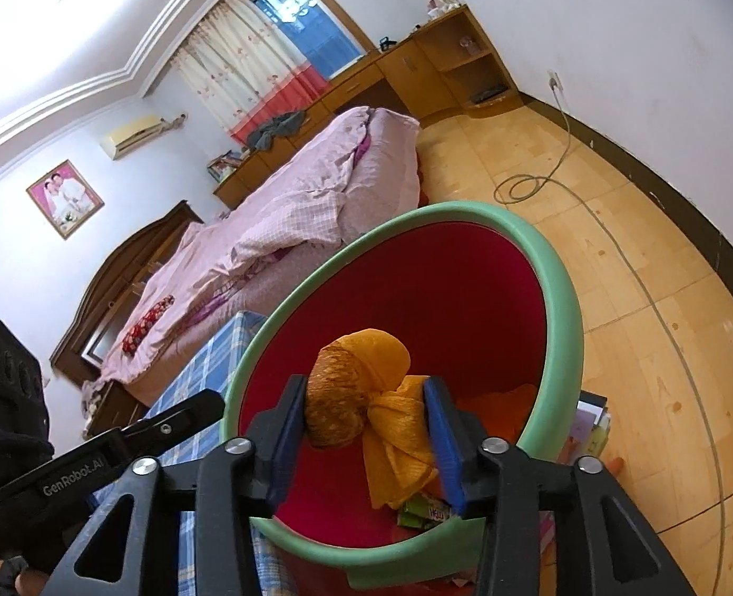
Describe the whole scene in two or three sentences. A gripper is at a green-rimmed bin with a red inside, with a knotted orange-yellow item between its jaws. Behind it is a bedroom with a bed covered in pink bedding, a wooden headboard, a framed picture and an air conditioner on the wall. A long cable runs from a wall socket across the tan floor.
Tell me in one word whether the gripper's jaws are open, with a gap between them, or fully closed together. Open
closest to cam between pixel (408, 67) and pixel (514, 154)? Pixel (514, 154)
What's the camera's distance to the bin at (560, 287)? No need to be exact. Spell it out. Twelve centimetres
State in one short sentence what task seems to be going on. A knotted orange-yellow item is being put into or taken out of a bin.
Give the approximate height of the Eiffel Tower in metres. About 330 metres
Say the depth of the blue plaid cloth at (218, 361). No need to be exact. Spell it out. Thirty-eight centimetres
